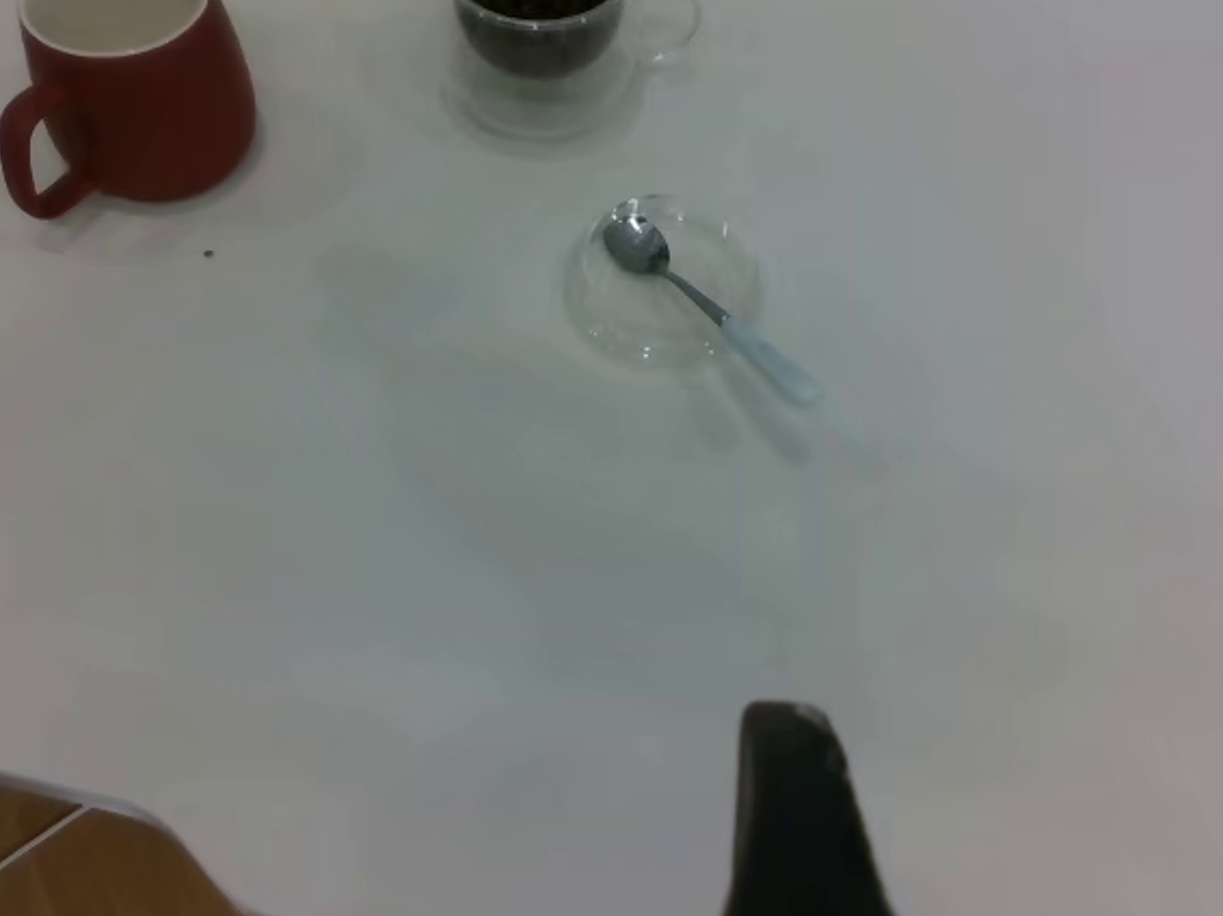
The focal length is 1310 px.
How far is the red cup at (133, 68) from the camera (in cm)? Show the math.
True span ≈ 8.7 cm
Endpoints: (33, 83), (240, 53)
Apparent span = √((240 − 33)² + (83 − 53)²) = 209 px
Depth = focal length × true span ÷ apparent span = 1310 × 8.7 ÷ 209 = 54.5 cm
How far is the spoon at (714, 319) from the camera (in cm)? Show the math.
True span ≈ 12.2 cm
Endpoints: (611, 221), (803, 405)
Apparent span = √((803 − 611)² + (405 − 221)²) = 266 px
Depth = focal length × true span ÷ apparent span = 1310 × 12.2 ÷ 266 = 60.1 cm
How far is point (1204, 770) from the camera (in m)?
0.47
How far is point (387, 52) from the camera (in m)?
0.66
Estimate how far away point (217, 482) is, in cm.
52.8
